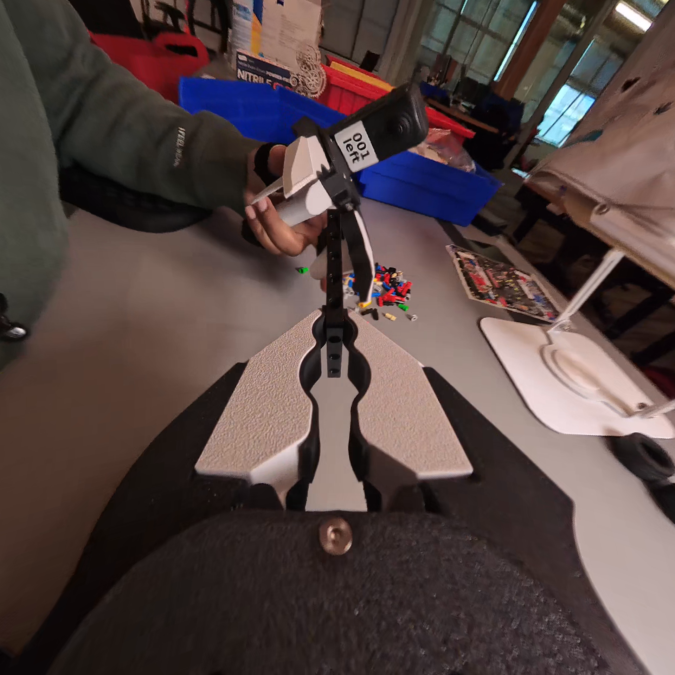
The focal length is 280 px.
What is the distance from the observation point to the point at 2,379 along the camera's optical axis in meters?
0.172

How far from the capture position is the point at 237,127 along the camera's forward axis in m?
0.523

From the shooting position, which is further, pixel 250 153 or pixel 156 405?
pixel 250 153

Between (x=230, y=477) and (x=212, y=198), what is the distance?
331 millimetres

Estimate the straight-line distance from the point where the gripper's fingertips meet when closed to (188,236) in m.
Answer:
0.261

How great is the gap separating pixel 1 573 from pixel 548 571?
0.206 metres

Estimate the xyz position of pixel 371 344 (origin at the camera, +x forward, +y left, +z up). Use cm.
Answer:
(10.6, -1.3, -0.2)

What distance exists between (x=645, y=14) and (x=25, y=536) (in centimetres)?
684.7

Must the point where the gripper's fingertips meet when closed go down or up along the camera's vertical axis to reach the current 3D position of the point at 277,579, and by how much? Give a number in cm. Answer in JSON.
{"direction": "down", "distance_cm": 5.2}

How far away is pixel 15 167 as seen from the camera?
181 millimetres

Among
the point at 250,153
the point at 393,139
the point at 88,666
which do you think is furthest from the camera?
the point at 250,153

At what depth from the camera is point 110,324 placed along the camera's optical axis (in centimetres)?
21.9

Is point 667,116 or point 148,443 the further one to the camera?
point 667,116

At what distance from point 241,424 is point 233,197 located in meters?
0.301

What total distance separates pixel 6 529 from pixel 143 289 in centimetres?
17.9

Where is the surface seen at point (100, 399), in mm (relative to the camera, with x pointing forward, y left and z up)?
(181, 151, -39)

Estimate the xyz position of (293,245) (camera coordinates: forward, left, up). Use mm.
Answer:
(271, 42, 88)

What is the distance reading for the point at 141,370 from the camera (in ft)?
0.662

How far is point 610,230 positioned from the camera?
0.944 feet

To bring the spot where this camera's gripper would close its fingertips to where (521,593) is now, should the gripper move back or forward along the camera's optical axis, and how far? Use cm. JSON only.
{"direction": "back", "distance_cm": 10.9}

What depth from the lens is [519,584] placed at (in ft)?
0.144

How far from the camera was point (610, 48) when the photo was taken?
416.0cm

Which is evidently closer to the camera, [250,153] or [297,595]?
[297,595]

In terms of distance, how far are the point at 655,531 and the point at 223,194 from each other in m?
0.513

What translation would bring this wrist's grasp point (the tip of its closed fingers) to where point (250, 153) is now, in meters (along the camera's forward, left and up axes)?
(0.133, 0.088, 0.171)

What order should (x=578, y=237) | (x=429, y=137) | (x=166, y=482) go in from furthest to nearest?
(x=578, y=237), (x=429, y=137), (x=166, y=482)

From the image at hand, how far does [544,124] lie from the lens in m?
4.856
